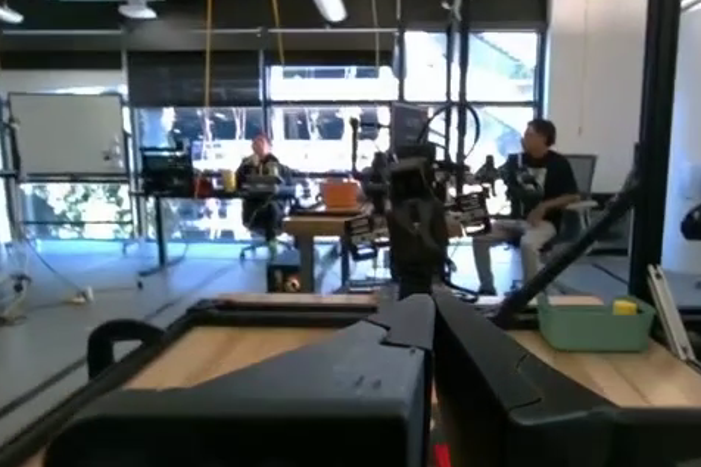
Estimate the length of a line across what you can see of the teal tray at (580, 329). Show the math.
Actual size: about 15.0 cm
Edges: (541, 324), (651, 324)
Size in the image = 651 - 541 = 110 px
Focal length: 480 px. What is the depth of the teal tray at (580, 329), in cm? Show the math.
Depth = focal length * actual size / size in the image = 480 * 15.0 / 110 = 65.5 cm
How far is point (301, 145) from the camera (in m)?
4.667
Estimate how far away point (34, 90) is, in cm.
460.9
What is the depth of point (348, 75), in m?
4.671
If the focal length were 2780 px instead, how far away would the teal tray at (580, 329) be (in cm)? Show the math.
Depth = focal length * actual size / size in the image = 2780 * 15.0 / 110 = 379.1 cm
